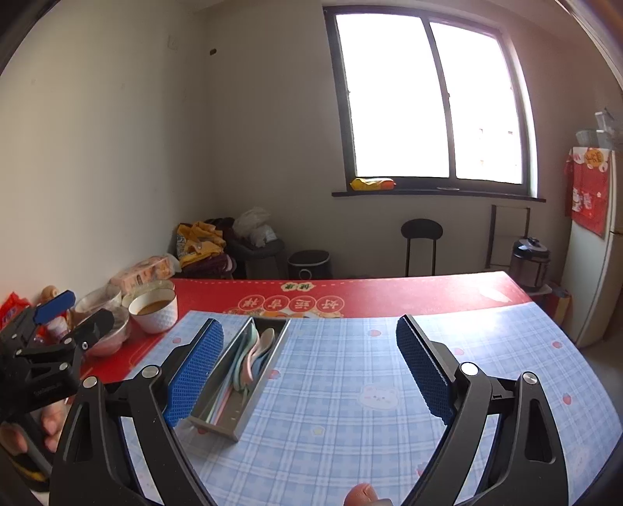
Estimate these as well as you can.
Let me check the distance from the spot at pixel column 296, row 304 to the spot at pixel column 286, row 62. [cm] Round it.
They're about 142 cm apart.
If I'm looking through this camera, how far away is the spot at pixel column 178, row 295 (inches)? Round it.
It's about 29 in away.
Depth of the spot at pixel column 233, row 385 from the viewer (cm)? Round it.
36 cm or so.
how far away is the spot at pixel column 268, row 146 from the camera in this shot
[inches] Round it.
Depth: 52 in.
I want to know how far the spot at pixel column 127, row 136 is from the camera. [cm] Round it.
72 cm.
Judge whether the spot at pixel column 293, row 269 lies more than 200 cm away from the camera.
No.
